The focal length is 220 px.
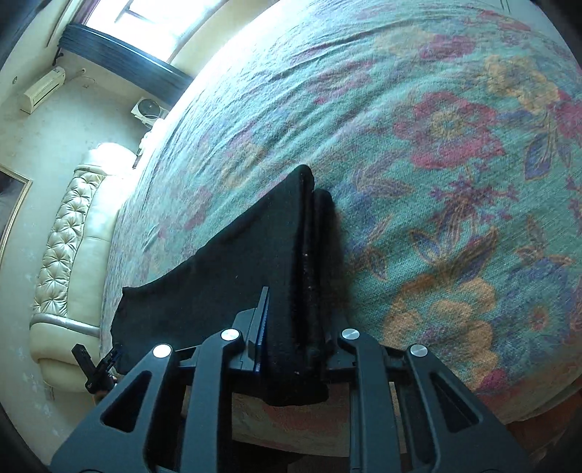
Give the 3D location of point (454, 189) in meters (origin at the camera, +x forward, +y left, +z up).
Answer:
(0.127, -0.114, 0.034)

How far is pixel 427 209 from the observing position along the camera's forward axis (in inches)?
5.40

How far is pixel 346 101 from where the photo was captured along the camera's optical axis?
8.36 inches

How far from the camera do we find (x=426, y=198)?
0.139 metres

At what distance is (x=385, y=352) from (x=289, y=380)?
0.128ft

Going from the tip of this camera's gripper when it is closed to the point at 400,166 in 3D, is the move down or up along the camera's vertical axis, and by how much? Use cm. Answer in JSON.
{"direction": "up", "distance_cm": 9.3}

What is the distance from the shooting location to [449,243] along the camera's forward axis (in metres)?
0.121

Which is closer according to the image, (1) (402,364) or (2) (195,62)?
(1) (402,364)

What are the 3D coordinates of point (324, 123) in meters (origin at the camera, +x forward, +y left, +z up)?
(0.223, -0.034, 0.125)

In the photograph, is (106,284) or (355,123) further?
(106,284)

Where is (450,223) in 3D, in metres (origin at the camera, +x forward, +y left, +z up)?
(0.124, -0.105, 0.009)

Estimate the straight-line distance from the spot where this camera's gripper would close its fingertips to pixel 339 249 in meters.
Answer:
0.061

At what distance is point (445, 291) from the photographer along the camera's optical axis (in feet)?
0.383

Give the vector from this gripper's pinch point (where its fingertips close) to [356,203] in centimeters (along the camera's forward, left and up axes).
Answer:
(4.7, -5.0, 6.5)

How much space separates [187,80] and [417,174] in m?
3.147

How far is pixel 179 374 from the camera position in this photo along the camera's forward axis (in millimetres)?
61

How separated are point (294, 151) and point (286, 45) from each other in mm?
379

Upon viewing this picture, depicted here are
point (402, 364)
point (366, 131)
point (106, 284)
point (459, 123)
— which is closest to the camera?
point (402, 364)

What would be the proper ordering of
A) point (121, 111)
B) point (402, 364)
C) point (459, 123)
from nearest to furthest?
point (402, 364) < point (459, 123) < point (121, 111)

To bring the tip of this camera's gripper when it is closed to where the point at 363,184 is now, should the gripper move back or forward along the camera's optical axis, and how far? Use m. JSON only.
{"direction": "forward", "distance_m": 0.048}

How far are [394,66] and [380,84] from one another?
3.5 cm

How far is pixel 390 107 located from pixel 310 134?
0.311ft

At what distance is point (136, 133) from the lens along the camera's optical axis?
2016mm

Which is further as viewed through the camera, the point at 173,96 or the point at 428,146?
the point at 173,96

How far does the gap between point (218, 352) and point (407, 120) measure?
0.215 m

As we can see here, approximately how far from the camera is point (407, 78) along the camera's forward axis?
168 mm

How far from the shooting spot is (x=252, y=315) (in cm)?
9.7
